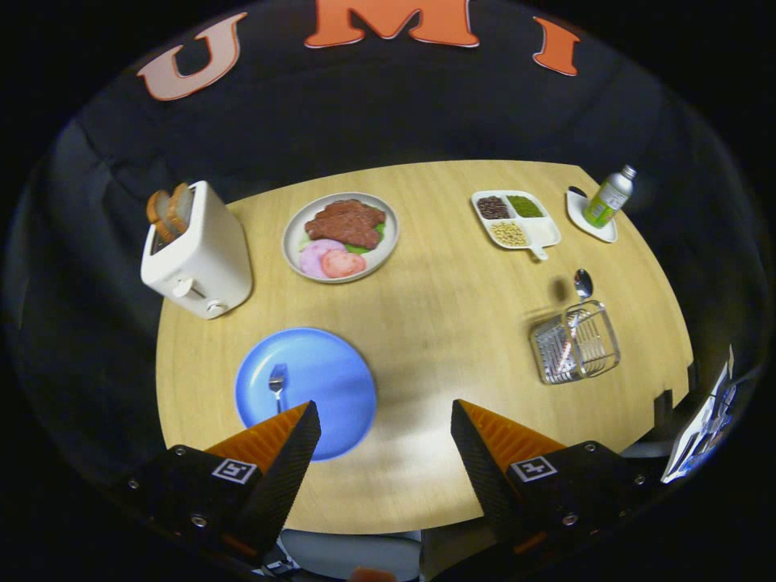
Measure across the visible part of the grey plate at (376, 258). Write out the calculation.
True size ≈ 20.1 cm
Edge pixels: (281, 246), (399, 228)
Apparent size = √((399 - 281)² + (246 - 228)²) = 119 px
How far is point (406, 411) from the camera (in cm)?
30.7
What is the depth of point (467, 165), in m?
0.525
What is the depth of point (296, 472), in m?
0.089
